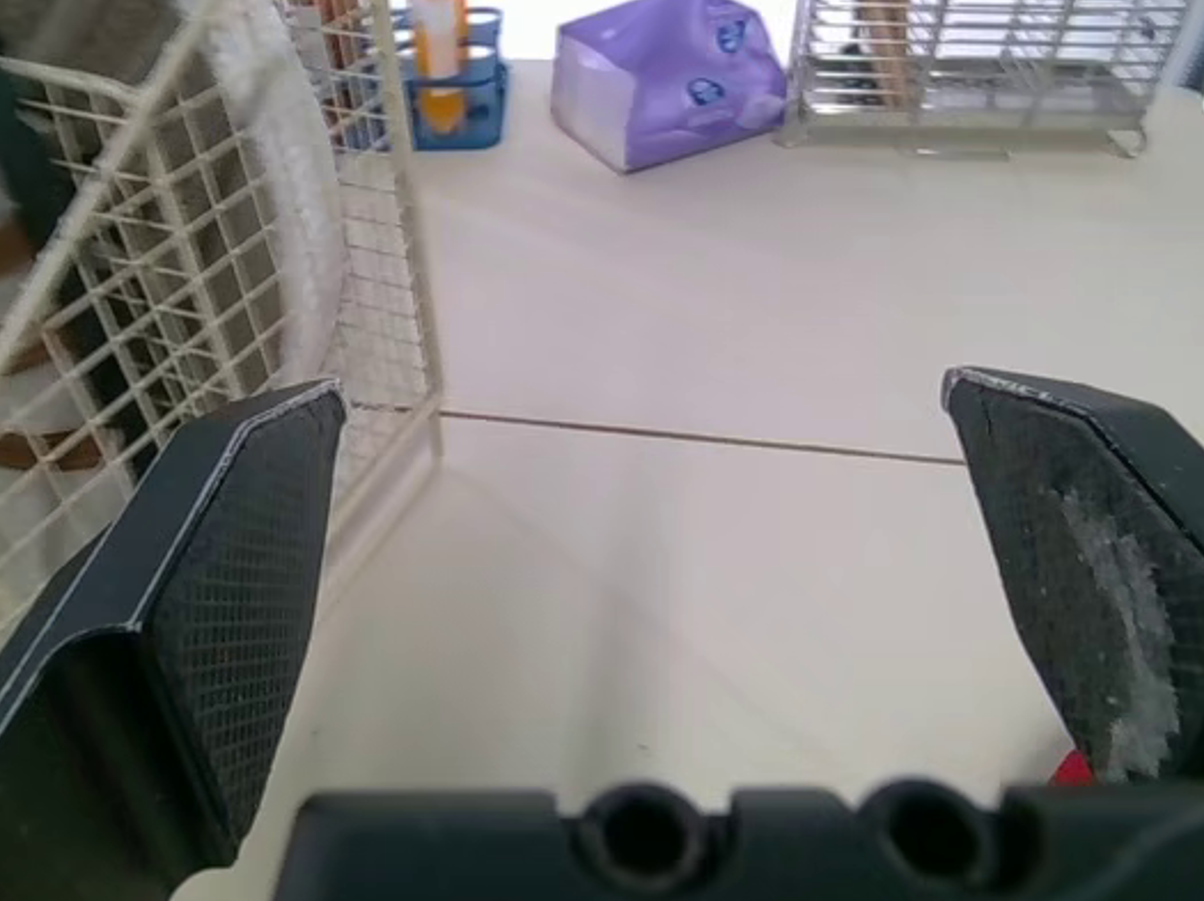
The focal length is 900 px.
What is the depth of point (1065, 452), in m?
0.078
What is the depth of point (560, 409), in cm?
37.9
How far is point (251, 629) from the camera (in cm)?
7.4
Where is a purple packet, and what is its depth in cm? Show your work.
Pixel: (663, 63)
Opposite edges: (551, 111), (771, 44)
Size in pixels = √((771 - 551)² + (111 - 44)²) = 230 px
Real size ≈ 14.1 cm
Depth = focal length · real size / size in pixels = 900 · 14.1 / 230 = 55.2 cm
